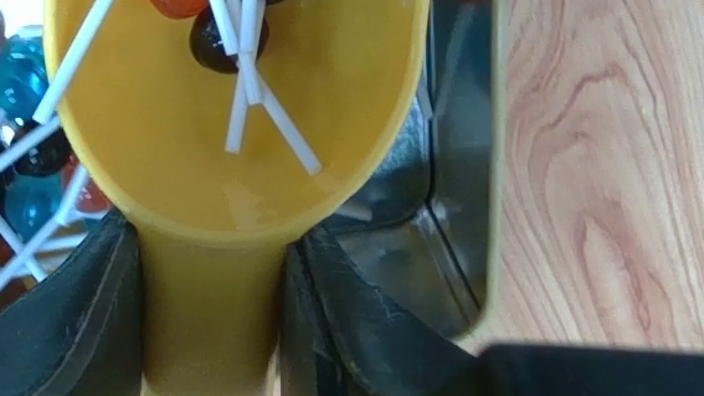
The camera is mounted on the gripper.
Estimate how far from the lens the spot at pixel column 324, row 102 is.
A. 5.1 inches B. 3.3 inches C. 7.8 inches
A
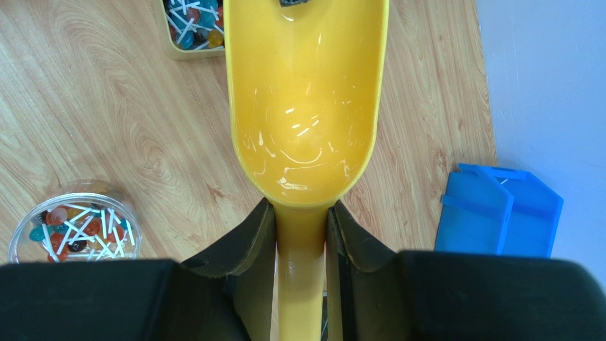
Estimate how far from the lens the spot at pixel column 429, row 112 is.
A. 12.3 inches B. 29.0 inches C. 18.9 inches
C
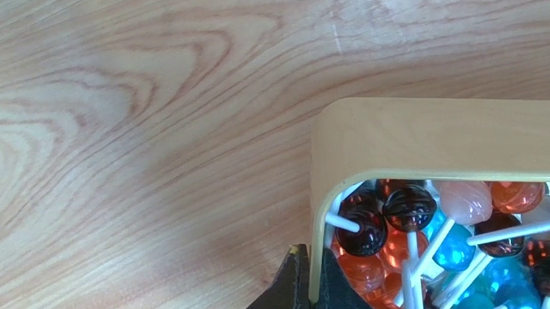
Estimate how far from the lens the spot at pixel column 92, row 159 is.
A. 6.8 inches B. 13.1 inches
A
